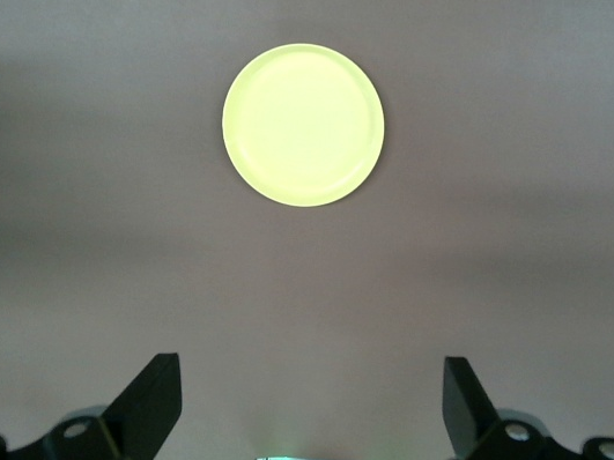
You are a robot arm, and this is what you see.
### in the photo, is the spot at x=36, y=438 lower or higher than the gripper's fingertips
In the photo, the spot at x=36, y=438 appears lower than the gripper's fingertips.

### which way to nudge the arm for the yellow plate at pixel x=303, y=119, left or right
The yellow plate at pixel x=303, y=119? left.

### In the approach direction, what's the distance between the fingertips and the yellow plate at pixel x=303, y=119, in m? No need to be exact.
Still 0.37 m.

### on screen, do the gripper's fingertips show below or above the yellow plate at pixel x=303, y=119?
In the 2D image, the gripper's fingertips are below the yellow plate at pixel x=303, y=119.

